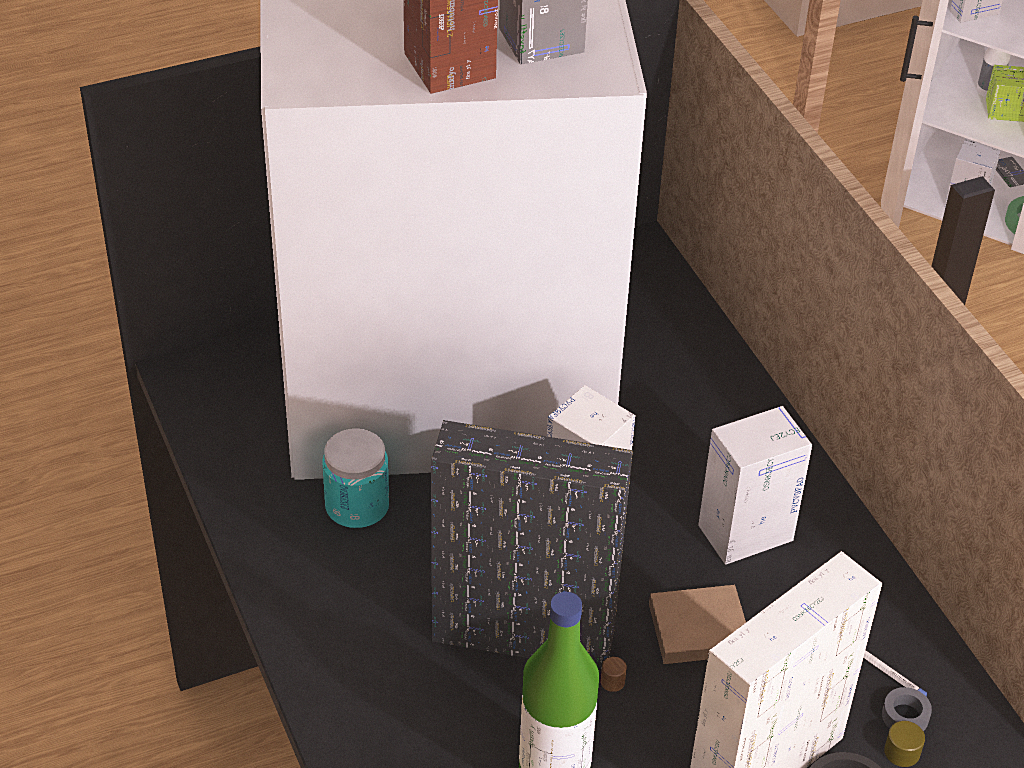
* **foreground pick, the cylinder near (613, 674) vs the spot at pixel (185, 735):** The cylinder near (613, 674).
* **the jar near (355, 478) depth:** 2.26 meters.
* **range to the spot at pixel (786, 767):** 2.06 meters.
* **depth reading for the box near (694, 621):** 2.22 meters.
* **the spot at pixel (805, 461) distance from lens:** 2.23 meters.
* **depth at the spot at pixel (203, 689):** 3.02 meters.
